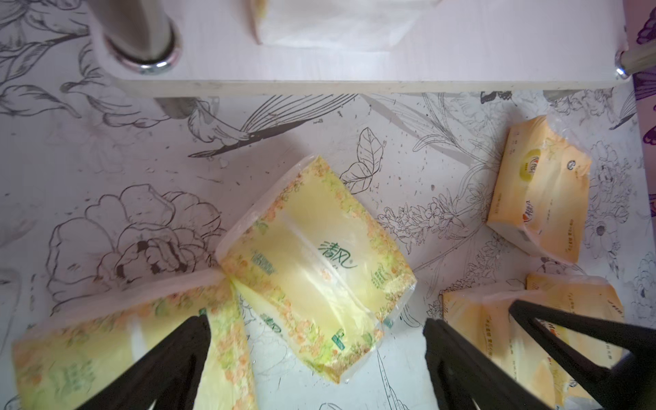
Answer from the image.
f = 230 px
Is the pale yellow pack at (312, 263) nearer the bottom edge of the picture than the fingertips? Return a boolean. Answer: False.
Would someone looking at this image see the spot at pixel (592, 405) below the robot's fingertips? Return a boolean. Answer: True.
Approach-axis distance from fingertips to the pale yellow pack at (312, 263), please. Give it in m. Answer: The pale yellow pack at (312, 263): 0.063 m.
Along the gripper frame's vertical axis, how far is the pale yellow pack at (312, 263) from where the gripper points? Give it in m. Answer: Shift 0.021 m down.
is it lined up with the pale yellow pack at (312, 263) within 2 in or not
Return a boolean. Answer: true
